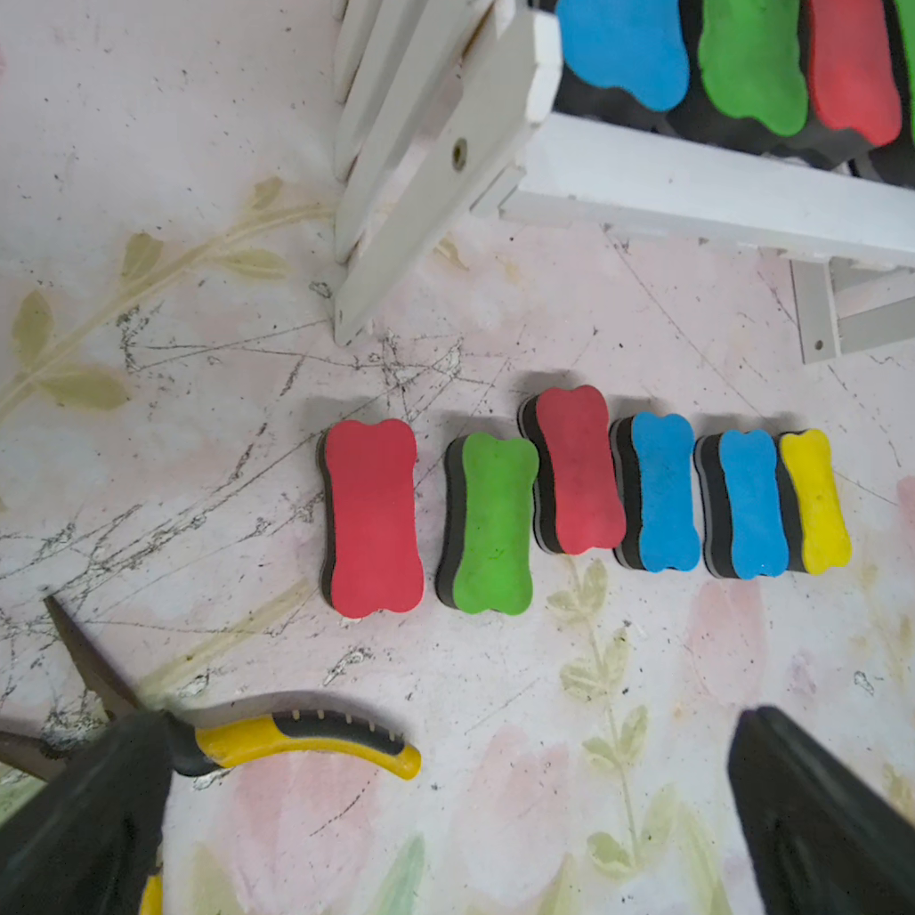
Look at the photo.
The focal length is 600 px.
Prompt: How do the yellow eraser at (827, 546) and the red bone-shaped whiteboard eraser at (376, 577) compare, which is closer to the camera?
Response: Going with the red bone-shaped whiteboard eraser.

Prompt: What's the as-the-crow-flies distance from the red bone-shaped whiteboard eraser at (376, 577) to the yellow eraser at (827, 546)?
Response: 25 centimetres or so.

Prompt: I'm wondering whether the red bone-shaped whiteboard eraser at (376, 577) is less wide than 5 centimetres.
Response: yes

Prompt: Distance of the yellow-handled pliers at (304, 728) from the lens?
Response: The depth is 22 centimetres.

